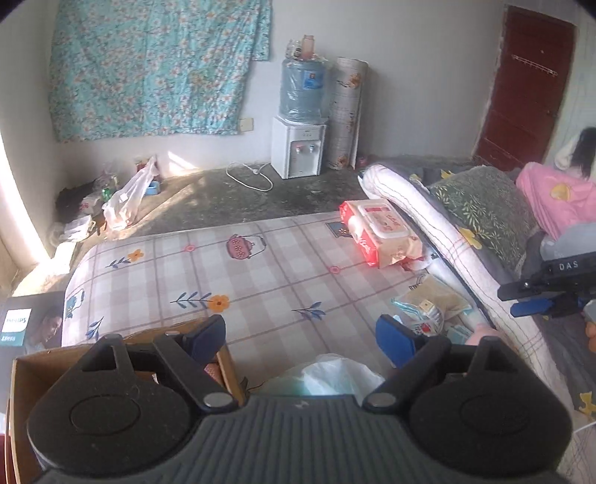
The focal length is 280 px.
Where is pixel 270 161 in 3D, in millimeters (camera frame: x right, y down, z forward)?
(-217, -658, 1876)

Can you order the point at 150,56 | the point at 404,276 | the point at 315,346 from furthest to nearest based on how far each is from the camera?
the point at 150,56 > the point at 404,276 > the point at 315,346

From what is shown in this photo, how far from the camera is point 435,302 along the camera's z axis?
438 millimetres

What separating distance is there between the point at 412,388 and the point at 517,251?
2.130 feet

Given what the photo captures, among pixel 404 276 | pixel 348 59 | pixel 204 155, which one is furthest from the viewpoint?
pixel 204 155

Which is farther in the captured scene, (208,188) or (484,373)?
(208,188)

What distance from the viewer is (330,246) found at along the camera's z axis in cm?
55.9

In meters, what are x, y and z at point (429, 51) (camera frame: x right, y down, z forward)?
(1.015, -1.612, 1.591)

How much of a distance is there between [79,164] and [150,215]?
0.689 metres

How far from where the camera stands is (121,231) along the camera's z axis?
1265 millimetres

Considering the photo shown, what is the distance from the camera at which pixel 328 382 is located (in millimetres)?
251

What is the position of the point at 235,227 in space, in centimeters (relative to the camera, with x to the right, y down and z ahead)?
(-14.0, -5.8, 57.9)

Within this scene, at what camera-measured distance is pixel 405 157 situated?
7.230ft

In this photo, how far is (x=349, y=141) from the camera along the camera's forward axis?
1.785 metres

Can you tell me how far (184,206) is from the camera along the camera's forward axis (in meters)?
1.449

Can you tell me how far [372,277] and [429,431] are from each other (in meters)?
0.466

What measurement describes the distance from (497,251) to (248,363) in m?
0.520

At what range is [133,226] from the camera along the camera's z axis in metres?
1.294

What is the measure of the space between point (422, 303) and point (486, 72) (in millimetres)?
2868

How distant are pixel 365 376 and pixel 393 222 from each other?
0.355 meters

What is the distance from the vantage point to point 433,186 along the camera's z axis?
0.585 meters

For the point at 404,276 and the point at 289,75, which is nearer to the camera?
the point at 404,276
